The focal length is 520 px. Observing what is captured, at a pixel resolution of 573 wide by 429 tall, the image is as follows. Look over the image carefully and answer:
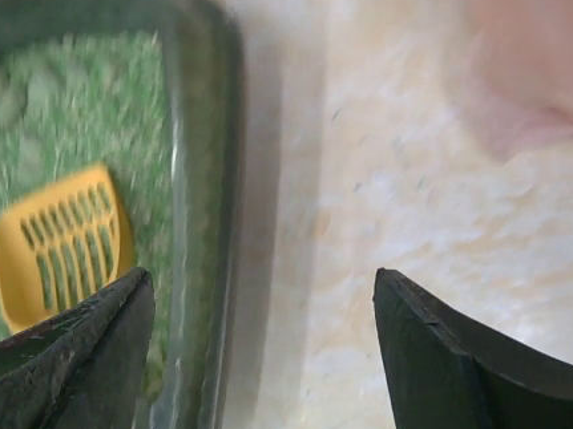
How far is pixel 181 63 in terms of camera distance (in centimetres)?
29.9

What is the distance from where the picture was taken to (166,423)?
11.71 inches

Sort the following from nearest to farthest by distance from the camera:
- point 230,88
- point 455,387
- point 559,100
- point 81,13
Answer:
point 455,387 → point 559,100 → point 230,88 → point 81,13

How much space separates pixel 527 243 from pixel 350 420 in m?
0.170

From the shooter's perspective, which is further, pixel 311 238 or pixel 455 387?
pixel 311 238

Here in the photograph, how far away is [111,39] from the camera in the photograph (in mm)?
418

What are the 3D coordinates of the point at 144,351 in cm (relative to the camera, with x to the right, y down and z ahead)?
(-3.9, 3.7, 14.2)

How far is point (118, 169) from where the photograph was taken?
379 mm

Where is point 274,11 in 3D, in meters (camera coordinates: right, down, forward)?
(-0.009, -0.161, 0.410)

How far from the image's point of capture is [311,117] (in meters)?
0.393

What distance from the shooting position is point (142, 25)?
0.400 metres

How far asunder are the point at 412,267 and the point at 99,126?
0.251 metres

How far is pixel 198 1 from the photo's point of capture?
0.335 m

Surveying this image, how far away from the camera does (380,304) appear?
0.139 metres

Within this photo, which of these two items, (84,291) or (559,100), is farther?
(84,291)

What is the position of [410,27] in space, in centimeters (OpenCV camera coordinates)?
(9.2, -14.0, 38.6)

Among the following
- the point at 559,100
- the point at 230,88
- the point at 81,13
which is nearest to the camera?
the point at 559,100

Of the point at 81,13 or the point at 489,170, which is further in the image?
the point at 81,13

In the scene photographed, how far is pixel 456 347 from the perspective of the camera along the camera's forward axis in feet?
0.295

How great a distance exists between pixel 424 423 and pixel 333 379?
10.72 inches

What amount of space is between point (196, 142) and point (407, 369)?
22.3 centimetres

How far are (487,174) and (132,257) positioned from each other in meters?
0.256

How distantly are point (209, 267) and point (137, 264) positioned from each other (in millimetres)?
84
